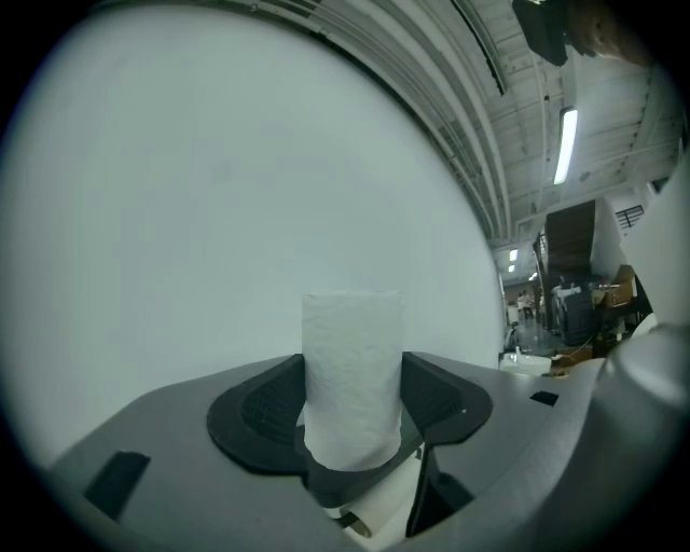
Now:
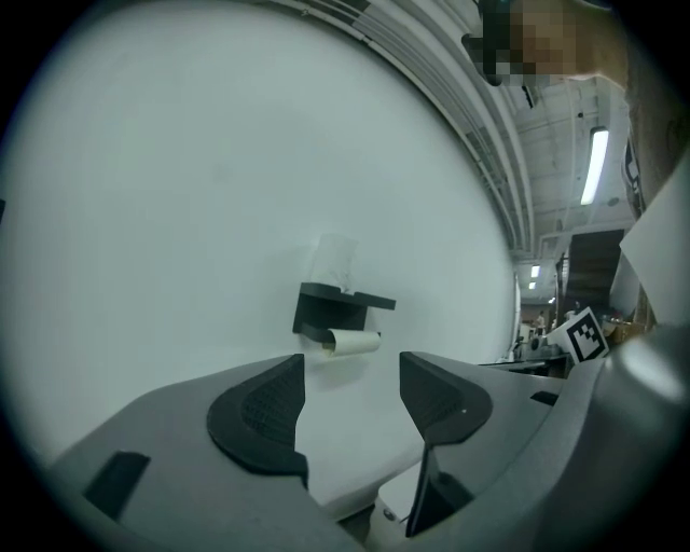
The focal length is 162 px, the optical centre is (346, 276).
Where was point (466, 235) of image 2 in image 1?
[461, 240]
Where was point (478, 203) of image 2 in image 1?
[459, 200]
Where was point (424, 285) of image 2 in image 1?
[443, 323]
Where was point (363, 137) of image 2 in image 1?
[336, 126]
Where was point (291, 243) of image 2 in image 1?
[221, 361]
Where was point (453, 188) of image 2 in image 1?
[440, 188]
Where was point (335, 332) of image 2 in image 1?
[365, 518]
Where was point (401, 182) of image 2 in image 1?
[396, 188]
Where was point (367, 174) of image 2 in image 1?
[350, 178]
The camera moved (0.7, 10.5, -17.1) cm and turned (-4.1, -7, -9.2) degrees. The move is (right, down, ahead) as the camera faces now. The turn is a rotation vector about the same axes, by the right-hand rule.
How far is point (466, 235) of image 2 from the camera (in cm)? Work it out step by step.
Same point in image 1: (461, 240)
Lens distortion: too large to triangulate
Estimated depth ≈ 79.9 cm
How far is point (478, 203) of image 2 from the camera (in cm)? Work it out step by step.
Same point in image 1: (459, 200)
Lens distortion: too large to triangulate
Estimated depth ≈ 109.3 cm
